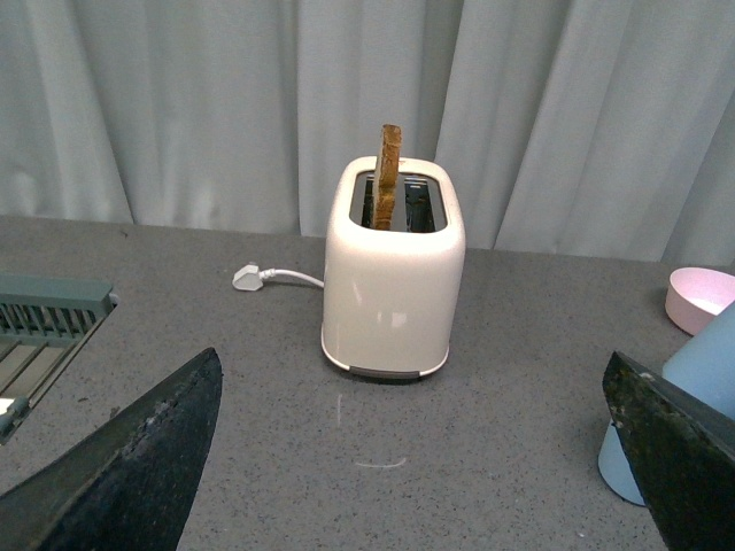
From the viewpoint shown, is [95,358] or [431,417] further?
[95,358]

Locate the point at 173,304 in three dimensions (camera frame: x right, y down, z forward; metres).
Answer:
(-0.239, 0.028, 0.566)

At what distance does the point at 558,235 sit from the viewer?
0.69 meters

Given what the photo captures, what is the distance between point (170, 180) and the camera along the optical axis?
70.3cm

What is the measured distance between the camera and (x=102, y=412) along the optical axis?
0.42 m

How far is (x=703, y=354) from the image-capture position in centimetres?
31.0

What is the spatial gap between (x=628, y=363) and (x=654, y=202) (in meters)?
0.69

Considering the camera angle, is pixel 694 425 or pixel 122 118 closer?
pixel 694 425

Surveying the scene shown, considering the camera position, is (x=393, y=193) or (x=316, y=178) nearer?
(x=393, y=193)

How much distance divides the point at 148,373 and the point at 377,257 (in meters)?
0.27

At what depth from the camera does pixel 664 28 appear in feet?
1.77

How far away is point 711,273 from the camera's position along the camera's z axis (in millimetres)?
619

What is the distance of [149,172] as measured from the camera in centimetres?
70.1

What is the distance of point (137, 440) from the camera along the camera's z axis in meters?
0.07

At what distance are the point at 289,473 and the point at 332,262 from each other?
0.604 feet

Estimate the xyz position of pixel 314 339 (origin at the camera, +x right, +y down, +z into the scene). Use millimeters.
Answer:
(-60, 65, 524)

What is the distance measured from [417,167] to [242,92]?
0.894ft
